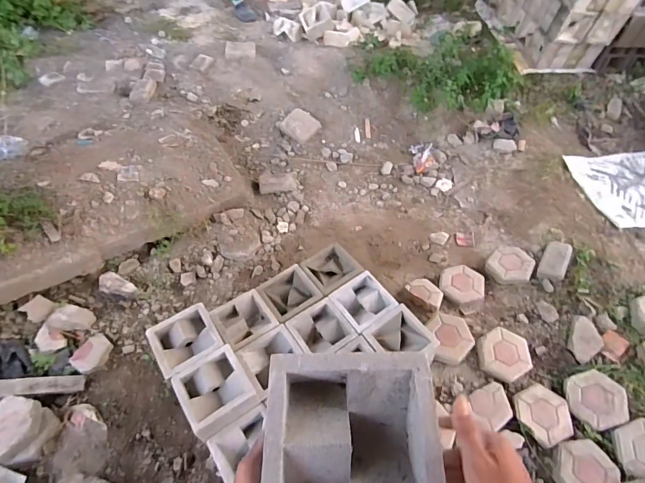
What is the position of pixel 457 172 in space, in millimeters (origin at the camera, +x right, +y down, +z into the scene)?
(810, -415, 2250)

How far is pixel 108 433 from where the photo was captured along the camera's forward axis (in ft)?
4.69

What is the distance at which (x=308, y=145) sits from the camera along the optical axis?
98.14 inches

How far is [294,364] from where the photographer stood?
1.560ft

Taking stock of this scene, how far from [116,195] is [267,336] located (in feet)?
3.23

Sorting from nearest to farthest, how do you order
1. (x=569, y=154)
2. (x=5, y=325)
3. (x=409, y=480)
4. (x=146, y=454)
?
(x=409, y=480) → (x=146, y=454) → (x=5, y=325) → (x=569, y=154)

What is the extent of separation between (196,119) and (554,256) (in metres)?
2.04

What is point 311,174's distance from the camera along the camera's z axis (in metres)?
2.33

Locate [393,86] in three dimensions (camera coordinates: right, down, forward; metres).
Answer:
(0.487, -1.054, 2.572)

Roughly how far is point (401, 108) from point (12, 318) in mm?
2363

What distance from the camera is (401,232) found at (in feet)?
6.83

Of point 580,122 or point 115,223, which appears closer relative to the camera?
point 115,223

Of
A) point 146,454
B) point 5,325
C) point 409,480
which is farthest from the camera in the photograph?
point 5,325

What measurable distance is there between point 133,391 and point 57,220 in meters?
0.78

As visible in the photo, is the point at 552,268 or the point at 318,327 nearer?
the point at 318,327

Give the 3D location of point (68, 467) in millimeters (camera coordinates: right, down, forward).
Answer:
(-879, 784, 1350)

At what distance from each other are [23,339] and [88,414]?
43.7cm

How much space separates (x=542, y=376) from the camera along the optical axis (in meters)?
1.55

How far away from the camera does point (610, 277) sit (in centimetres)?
167.8

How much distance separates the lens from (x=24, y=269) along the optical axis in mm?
1515

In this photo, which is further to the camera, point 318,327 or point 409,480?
point 318,327

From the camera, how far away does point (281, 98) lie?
259.0 centimetres

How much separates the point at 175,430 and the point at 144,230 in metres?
0.88
